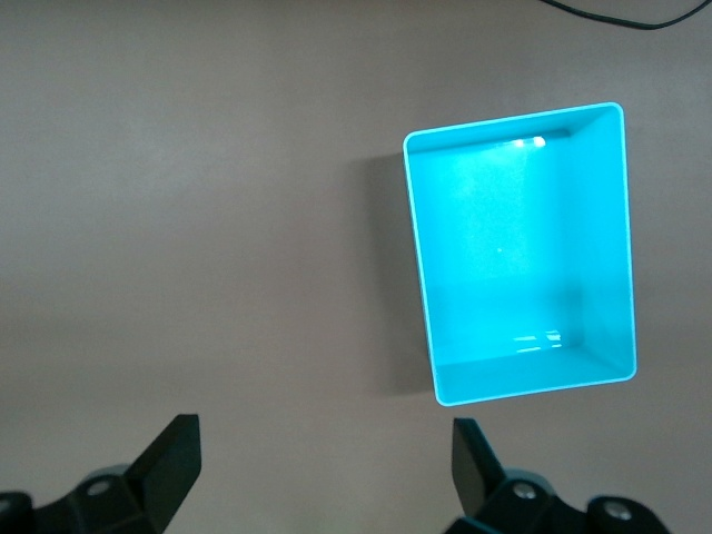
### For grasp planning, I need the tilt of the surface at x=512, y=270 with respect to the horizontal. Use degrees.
0 deg

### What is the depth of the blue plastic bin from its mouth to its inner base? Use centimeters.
10.0 cm

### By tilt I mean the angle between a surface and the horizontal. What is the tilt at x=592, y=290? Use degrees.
71 deg

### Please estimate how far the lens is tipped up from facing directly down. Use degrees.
8 deg

